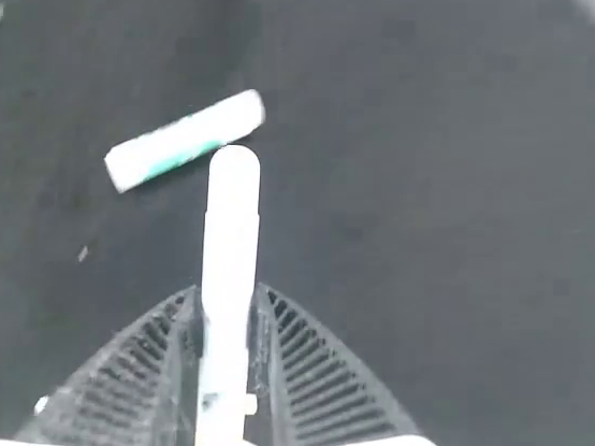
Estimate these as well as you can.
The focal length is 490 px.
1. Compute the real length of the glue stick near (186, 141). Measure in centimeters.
Around 9.7 cm
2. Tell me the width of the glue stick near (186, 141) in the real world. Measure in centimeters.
Around 2.3 cm
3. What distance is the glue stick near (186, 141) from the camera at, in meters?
Around 0.271 m
